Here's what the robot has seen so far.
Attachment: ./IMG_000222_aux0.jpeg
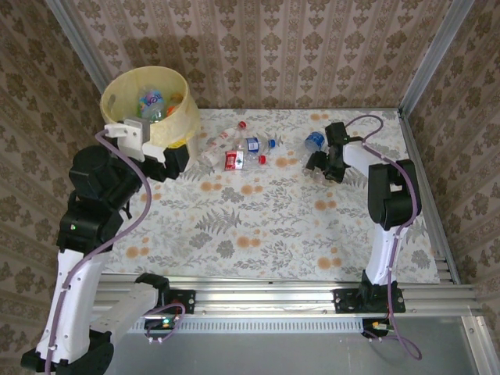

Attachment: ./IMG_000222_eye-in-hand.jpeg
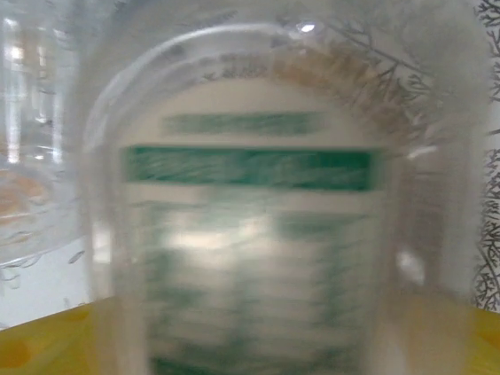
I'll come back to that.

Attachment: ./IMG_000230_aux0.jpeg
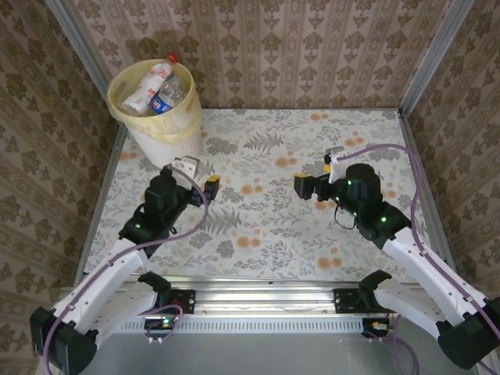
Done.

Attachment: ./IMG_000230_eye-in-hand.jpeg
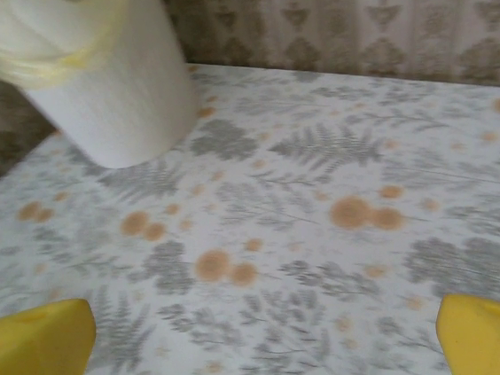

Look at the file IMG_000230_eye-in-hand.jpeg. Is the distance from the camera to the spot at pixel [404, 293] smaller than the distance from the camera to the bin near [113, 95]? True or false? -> True
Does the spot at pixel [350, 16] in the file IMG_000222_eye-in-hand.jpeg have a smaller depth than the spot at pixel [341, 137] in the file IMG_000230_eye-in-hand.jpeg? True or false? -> True
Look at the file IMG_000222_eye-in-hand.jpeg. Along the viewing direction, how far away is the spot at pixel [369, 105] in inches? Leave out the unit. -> 3.4
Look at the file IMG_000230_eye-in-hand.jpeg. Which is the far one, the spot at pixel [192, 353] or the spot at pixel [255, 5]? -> spot at pixel [255, 5]
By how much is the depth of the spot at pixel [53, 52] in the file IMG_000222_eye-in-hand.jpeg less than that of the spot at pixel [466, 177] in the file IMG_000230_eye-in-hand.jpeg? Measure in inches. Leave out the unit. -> 11.0
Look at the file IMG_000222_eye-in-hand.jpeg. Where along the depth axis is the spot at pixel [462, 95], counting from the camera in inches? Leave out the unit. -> 3.1
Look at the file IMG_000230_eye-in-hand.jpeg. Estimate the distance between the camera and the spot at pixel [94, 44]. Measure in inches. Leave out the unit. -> 15.4
